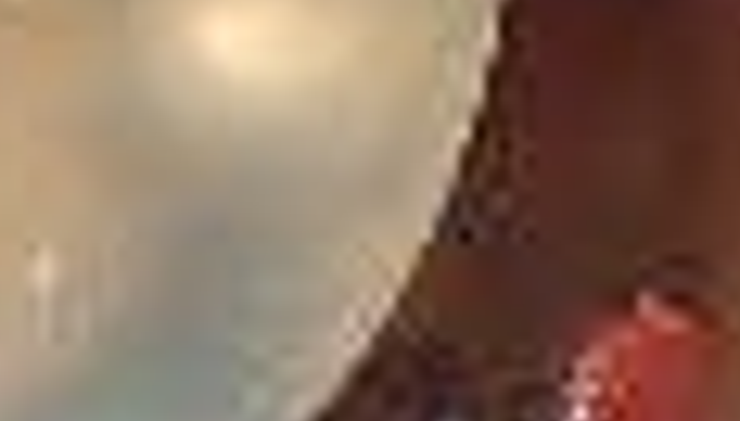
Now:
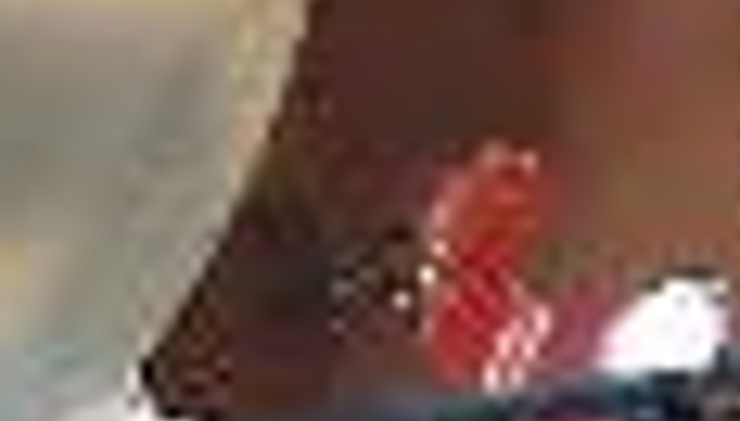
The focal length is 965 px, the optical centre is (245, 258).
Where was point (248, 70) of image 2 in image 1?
[400, 192]
